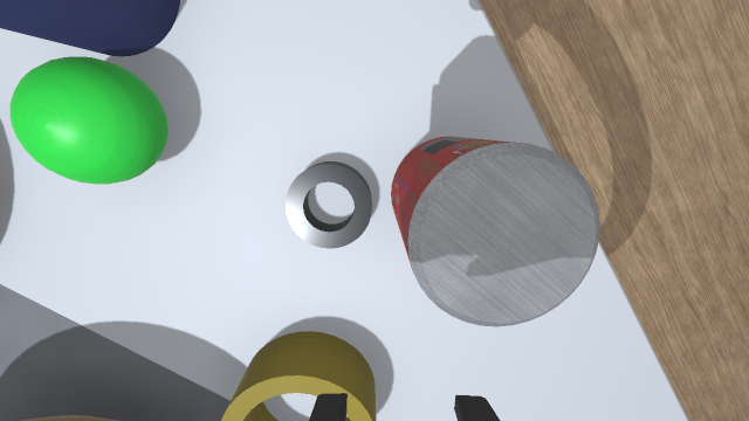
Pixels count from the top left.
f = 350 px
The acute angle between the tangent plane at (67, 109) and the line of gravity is 68 degrees.
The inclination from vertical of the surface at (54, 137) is 79 degrees.
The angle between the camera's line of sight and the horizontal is 77 degrees.
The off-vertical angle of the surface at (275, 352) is 0 degrees.
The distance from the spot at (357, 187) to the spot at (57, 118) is 15 centimeters.
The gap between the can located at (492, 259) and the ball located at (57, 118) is 13 centimeters.
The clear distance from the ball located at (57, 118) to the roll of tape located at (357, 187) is 7 centimeters.
